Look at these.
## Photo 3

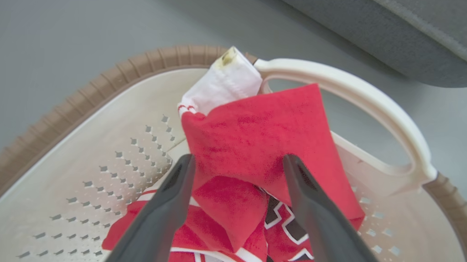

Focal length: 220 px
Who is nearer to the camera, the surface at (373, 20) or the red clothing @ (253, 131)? the red clothing @ (253, 131)
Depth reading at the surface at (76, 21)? 31.7 centimetres
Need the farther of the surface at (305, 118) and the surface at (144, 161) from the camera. the surface at (144, 161)
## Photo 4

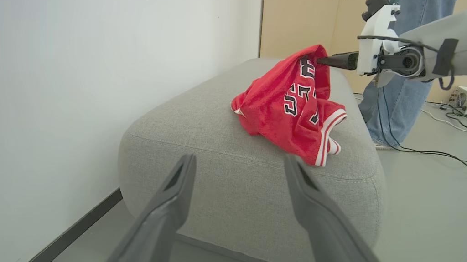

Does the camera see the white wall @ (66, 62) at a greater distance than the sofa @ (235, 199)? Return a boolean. true
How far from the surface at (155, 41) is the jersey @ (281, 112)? 59.9 centimetres
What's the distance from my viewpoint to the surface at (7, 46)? 42.4 centimetres
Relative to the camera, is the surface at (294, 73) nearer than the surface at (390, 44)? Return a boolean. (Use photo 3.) true
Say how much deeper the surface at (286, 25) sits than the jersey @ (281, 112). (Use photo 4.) 146.6 centimetres
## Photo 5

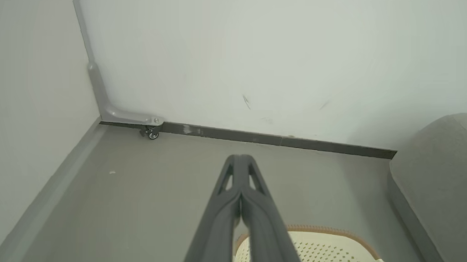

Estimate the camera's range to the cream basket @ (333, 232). 42.6 centimetres
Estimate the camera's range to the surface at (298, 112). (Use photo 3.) 10.4 centimetres
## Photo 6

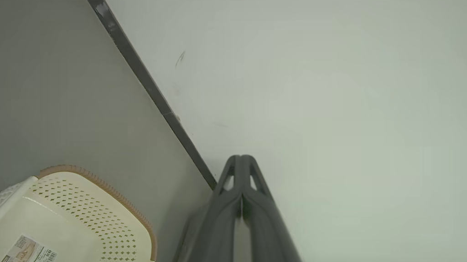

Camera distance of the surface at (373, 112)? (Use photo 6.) 45.0 centimetres
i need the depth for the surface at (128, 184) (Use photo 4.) 49.3 centimetres
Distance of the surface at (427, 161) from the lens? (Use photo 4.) 97.0 centimetres
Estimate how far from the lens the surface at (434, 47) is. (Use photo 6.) 36.6 centimetres
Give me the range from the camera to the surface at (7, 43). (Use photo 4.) 42.4 centimetres
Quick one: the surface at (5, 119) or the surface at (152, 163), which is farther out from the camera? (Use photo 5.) the surface at (152, 163)
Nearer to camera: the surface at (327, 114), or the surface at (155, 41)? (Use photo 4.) the surface at (327, 114)
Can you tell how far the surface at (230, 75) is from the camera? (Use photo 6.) 50.0 centimetres
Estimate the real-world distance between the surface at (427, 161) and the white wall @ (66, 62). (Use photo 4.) 142.1 centimetres
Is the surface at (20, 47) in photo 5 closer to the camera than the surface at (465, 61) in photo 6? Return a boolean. false
